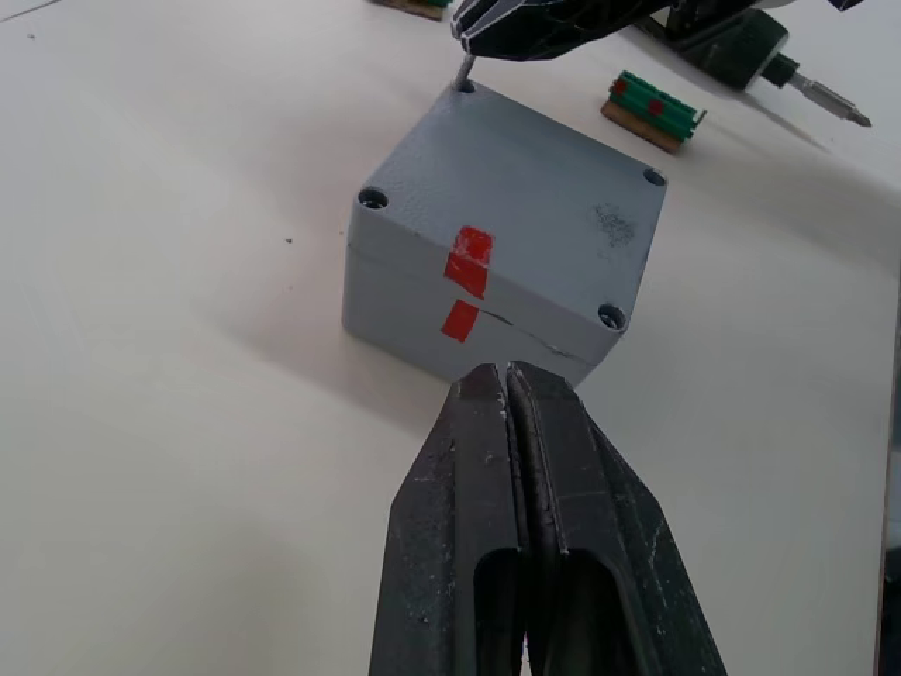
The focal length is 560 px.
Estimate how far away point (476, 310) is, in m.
0.153
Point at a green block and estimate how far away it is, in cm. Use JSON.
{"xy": [649, 110], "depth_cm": 28.4}
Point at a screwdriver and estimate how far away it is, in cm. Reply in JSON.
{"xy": [758, 51], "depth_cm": 31.5}
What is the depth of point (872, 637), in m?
0.176
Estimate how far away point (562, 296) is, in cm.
14.3
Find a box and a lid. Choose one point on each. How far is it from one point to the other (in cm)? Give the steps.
Box: pixel (500, 240), depth ≈ 14.7 cm
Lid: pixel (524, 183), depth ≈ 16.1 cm
Gap across the image ≈ 2.1 cm
Depth gap = 16.1 - 14.7 = 1.4 cm
Straight-line distance = √(gap across the image² + depth gap²) = √(2.1² + 1.4²) = 2.5 cm
